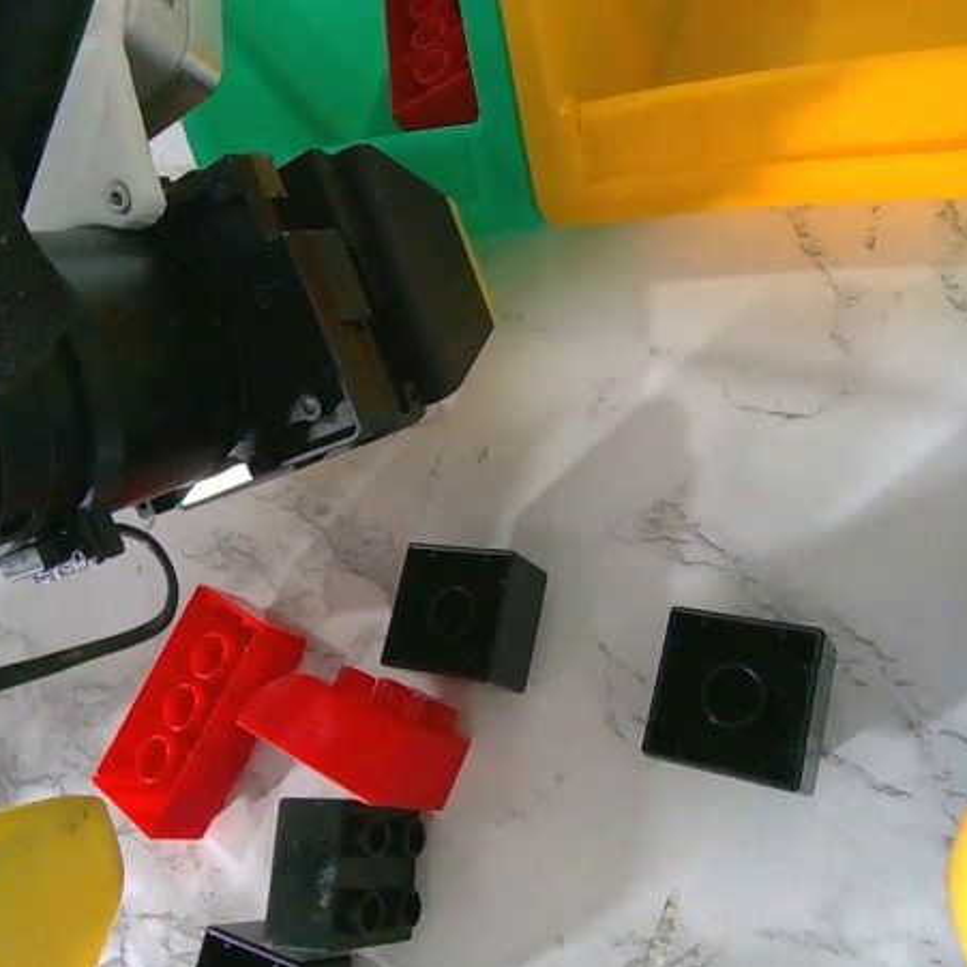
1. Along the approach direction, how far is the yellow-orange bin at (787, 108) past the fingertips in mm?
136 millimetres more.
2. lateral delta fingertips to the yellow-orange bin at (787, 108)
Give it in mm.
55 millimetres right, more or less.
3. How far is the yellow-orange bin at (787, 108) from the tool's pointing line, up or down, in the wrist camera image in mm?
Go 78 millimetres up.
